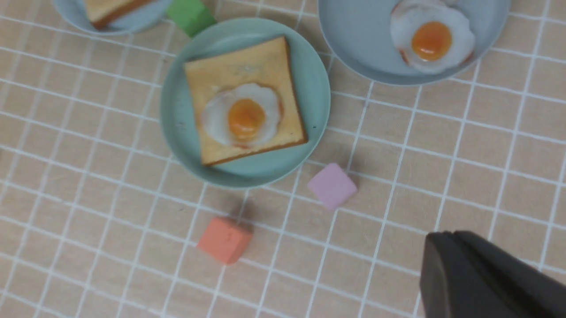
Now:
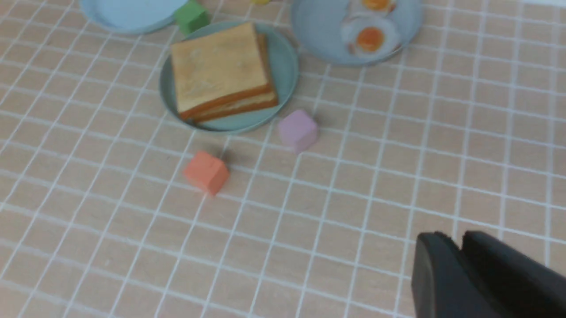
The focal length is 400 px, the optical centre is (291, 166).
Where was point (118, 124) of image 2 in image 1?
[121, 164]
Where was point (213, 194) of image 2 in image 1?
[235, 261]
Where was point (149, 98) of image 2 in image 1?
[152, 128]
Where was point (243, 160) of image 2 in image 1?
[267, 215]
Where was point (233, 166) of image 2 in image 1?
[256, 224]
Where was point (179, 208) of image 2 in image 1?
[198, 276]
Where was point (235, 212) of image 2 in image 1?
[261, 284]
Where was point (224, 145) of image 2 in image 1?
[245, 197]
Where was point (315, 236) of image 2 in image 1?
out of view
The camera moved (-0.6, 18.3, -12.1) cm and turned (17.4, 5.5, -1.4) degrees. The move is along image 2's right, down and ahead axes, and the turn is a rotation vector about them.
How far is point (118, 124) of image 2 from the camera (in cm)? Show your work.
In image 1: (121, 164)
Lens distortion: small
Corrected for the turn = (121, 164) rotated by (-17.4, -5.5, 1.4) degrees = (63, 287)
Parallax in y = 287 - 124 = 163 px
Pixels from centre = 287 - 166 = 121 px
Depth = (focal length * move down - pixels from centre * move ahead) / parallax = (400 * 18.3 - 121 * (-12.1)) / 163 = (7320 - (-1464.1)) / 163 = 8784.1 / 163 = 53.9 cm
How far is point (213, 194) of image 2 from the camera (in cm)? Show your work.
In image 1: (235, 261)
Lens distortion: small
Corrected for the turn = (235, 261) rotated by (-17.4, -5.5, 1.4) degrees = (180, 406)
Parallax in y = 406 - 194 = 212 px
Pixels from centre = 406 - 166 = 240 px
Depth = (focal length * move down - pixels from centre * move ahead) / parallax = (400 * 18.3 - 240 * (-12.1)) / 212 = (7320 - (-2904)) / 212 = 10224 / 212 = 48.2 cm
